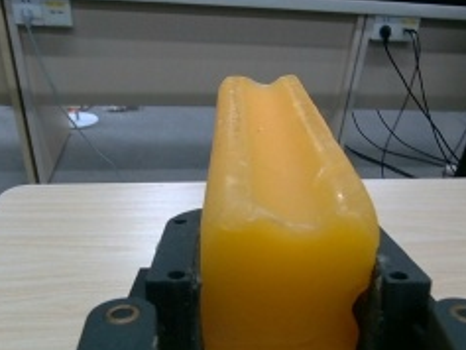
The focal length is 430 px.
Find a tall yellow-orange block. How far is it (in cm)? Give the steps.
Location: (290, 225)
Edges: (201, 263), (372, 263)
Apparent size = 372 - 201 = 171 px
Actual size: about 3.0 cm
Distance from the camera = focal length * actual size / apparent size = 430 * 3.0 / 171 = 7.5 cm
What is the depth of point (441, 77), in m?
1.593
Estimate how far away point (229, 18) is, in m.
1.333
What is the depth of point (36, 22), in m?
1.209
